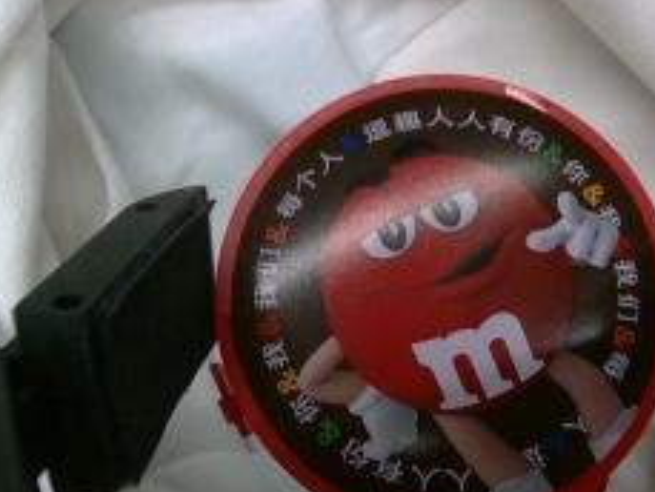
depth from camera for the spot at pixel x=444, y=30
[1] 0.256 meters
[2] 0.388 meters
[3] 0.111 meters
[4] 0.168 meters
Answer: 4
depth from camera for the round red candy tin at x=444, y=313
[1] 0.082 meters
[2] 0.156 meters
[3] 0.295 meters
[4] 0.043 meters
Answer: 1
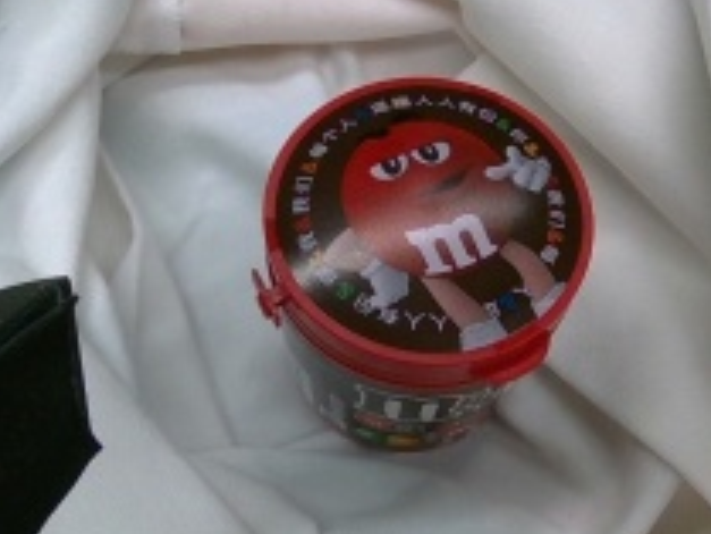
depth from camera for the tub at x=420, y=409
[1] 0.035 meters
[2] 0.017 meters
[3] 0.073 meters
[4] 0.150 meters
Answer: 4
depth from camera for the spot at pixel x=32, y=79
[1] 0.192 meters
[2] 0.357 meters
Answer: 1
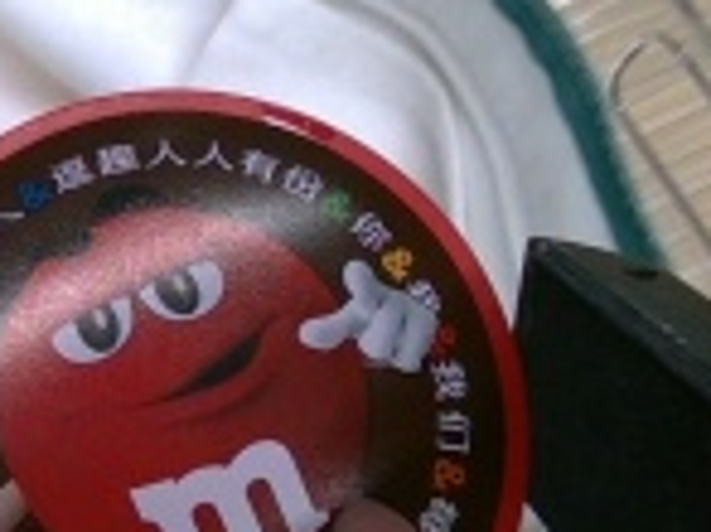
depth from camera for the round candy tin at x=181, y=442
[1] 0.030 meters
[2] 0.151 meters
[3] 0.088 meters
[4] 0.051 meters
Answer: 3
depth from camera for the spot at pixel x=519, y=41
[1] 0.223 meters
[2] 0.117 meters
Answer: 1
